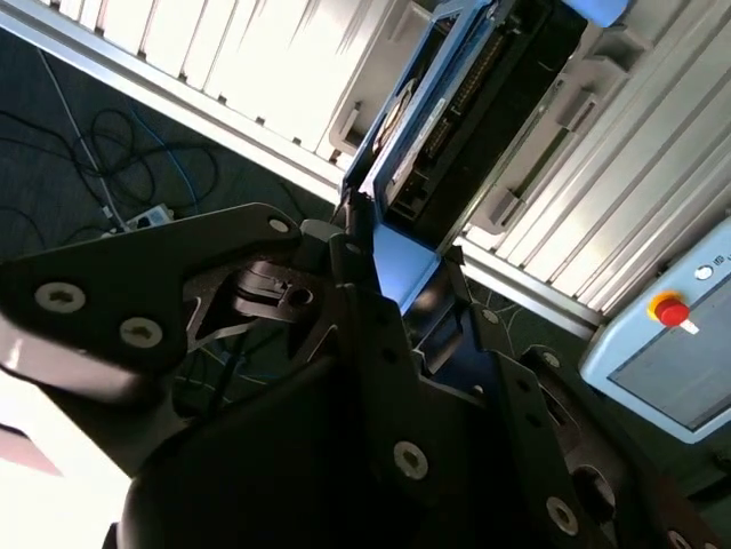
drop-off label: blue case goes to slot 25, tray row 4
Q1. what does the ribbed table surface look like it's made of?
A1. It looks like metal, probably aluminium.

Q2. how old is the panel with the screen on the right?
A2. Can't tell its age from the photo.

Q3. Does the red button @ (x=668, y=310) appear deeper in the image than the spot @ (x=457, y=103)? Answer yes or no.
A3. yes

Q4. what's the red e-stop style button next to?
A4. a grey screen on a light blue panel

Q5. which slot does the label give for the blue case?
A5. The label says slot 25.

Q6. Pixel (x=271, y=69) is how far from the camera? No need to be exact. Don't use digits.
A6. forty-one centimetres

